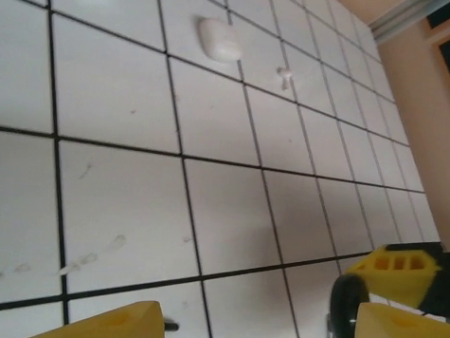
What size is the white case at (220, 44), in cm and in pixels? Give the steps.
Physical span ~ 4.6 cm
Opposite edges: (211, 18), (226, 62)
Apparent span = sqrt((226 - 211)**2 + (62 - 18)**2) = 46 px
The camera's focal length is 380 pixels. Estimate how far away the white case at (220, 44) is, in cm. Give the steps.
Distance = focal length * physical span / apparent span = 380 * 4.6 / 46 = 38.0 cm
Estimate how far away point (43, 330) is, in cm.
19.8
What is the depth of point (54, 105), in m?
0.245
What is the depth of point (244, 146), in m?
0.376
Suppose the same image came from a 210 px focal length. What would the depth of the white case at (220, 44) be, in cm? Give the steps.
Distance = focal length * physical span / apparent span = 210 * 4.6 / 46 = 21.0 cm
